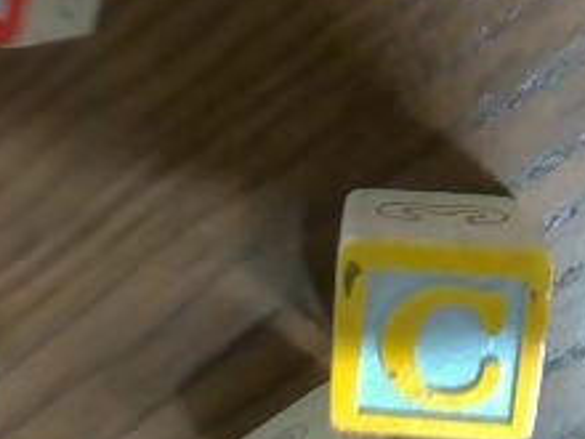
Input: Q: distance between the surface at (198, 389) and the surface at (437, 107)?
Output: 0.068 m or so.
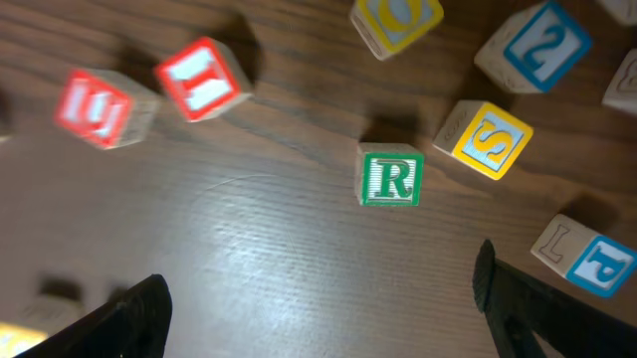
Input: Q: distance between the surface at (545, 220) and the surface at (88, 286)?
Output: 0.301 m or so.
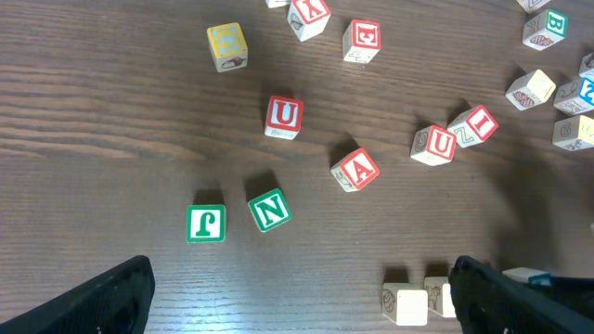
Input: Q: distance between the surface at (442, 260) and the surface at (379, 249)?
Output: 0.073 m or so.
